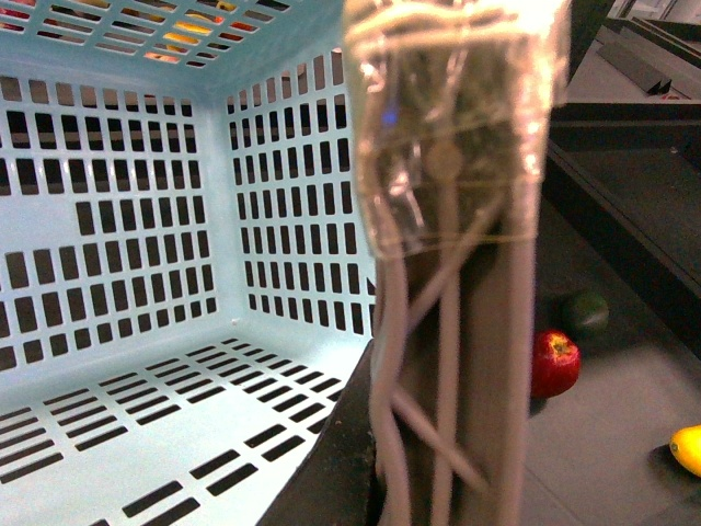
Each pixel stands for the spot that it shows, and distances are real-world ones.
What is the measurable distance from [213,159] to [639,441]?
24.33 inches

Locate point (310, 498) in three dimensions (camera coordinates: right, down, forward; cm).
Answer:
(-0.5, 3.2, 6.1)

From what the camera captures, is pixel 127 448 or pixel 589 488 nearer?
pixel 127 448

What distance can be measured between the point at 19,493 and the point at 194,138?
9.26 inches

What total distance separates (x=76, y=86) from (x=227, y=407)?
21.6 centimetres

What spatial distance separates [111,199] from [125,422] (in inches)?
5.56

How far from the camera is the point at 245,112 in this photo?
1.019 feet

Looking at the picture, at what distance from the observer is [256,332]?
34.3cm

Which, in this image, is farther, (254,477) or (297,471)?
(254,477)

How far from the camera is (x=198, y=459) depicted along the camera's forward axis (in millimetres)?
215

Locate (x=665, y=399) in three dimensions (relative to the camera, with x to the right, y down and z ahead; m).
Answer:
(0.462, 0.191, 0.634)

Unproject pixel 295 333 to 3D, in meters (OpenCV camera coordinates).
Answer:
(-0.040, 0.048, 0.323)

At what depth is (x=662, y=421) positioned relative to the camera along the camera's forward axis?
1.970 ft

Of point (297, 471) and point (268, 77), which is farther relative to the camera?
point (268, 77)

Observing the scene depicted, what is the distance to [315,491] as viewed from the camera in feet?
0.203

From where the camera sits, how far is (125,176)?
11.84 inches

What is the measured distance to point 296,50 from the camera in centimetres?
26.5

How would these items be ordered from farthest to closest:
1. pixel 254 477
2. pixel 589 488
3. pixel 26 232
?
pixel 589 488 → pixel 26 232 → pixel 254 477

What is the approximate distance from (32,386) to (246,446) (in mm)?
150

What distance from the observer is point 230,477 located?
0.204m

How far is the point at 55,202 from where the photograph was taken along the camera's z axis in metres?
0.264

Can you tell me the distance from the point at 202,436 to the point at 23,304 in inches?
5.44

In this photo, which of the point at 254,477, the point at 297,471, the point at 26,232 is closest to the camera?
the point at 297,471
